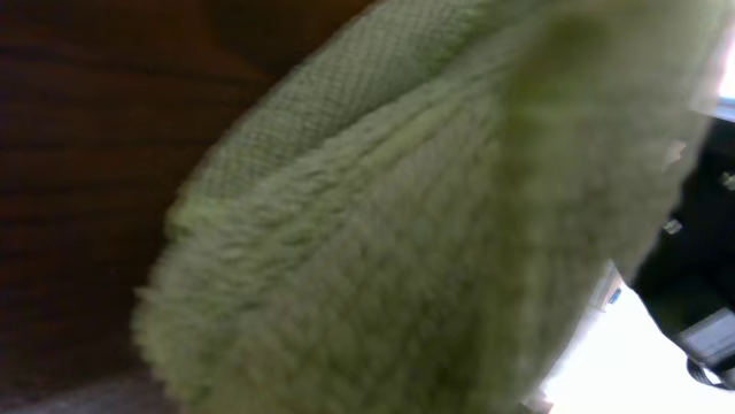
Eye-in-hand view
The point at 356,199 has a depth from the camera of 7 cm.
The point at 244,105 appears at a camera distance of 6 cm.
Seen from the camera, the point at 337,186 lies at a depth of 7 cm.
Between the point at 10,321 and the point at 337,186, the distance is 5 cm.
